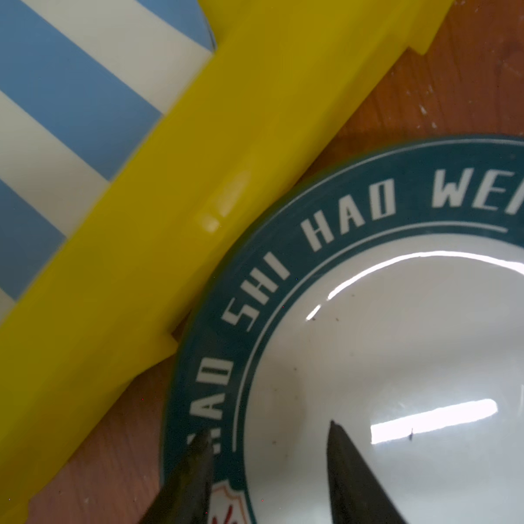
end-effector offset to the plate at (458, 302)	right by 0.072m, up by 0.028m, forward by 0.032m
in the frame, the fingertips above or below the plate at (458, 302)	below
